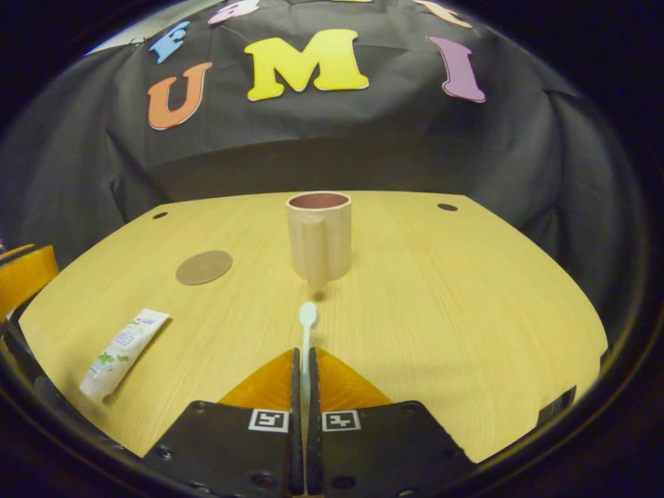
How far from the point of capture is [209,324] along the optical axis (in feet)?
0.623

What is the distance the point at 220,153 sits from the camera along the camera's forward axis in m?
0.560

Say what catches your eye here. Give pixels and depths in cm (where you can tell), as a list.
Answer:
- cup (318, 233): 20.3 cm
- toothbrush (306, 322)

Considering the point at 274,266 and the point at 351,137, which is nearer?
the point at 274,266

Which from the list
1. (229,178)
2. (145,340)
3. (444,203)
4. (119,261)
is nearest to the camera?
(145,340)

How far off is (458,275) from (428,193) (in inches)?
17.33

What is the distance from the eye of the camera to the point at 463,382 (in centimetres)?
13.0

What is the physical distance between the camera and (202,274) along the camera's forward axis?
0.265m

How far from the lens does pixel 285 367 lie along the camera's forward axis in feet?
0.365

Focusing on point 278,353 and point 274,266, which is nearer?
point 278,353

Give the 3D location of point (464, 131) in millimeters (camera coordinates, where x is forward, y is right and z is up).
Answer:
(473, 394, 381)

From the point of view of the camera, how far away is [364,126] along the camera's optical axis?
1.688 feet

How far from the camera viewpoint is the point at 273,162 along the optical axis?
1.940 ft

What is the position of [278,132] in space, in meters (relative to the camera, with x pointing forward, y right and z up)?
(0.541, -0.141, 0.376)

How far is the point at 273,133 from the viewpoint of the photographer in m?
0.543

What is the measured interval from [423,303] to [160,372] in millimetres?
275

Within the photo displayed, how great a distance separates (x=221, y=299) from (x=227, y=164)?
0.542m

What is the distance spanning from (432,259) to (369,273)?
0.103 metres
